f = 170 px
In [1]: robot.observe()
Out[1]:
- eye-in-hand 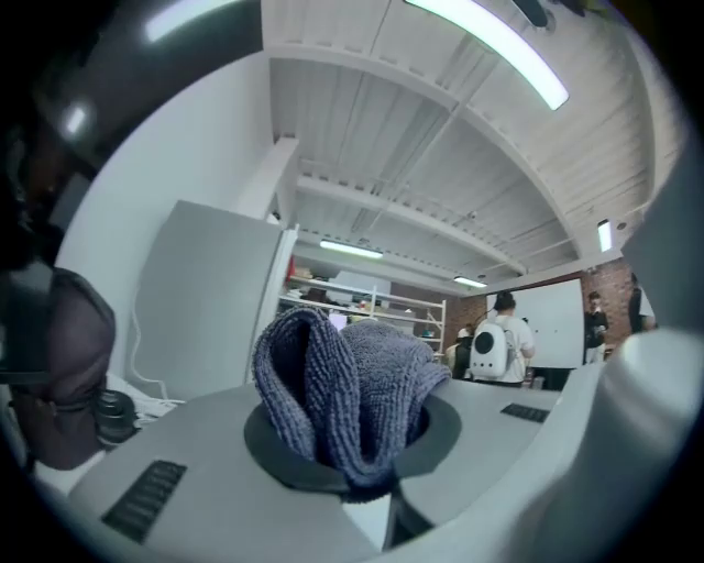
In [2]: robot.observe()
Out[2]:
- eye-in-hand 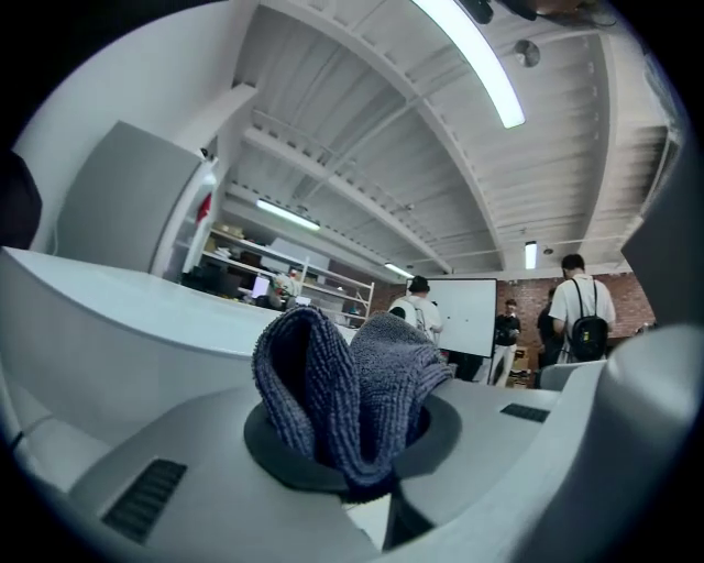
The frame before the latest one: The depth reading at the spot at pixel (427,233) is 9.7 ft.
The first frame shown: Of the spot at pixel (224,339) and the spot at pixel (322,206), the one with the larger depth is the spot at pixel (322,206).
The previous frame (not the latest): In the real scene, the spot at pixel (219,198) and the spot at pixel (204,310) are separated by 2.7 ft, point to point.
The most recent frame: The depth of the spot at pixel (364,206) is 8.5 ft.
